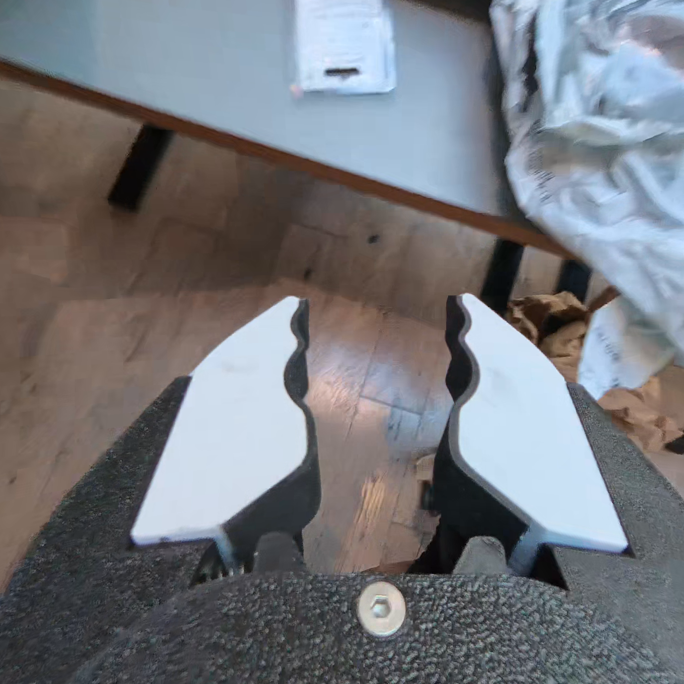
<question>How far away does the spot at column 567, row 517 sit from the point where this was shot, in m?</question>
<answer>0.062 metres.</answer>
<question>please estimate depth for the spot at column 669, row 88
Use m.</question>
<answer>0.279 metres.</answer>
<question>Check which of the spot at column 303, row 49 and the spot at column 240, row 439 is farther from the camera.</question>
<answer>The spot at column 303, row 49.</answer>
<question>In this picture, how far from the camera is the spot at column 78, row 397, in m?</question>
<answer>1.089 metres.</answer>
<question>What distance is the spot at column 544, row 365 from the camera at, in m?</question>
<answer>0.092 metres.</answer>
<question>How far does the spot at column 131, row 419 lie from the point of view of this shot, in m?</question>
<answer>1.071 metres.</answer>
